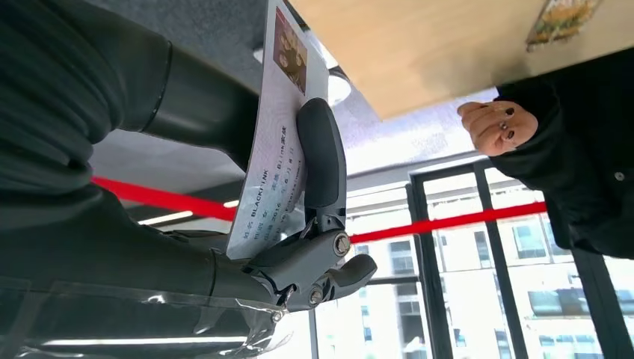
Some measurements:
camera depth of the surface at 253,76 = 1.71m
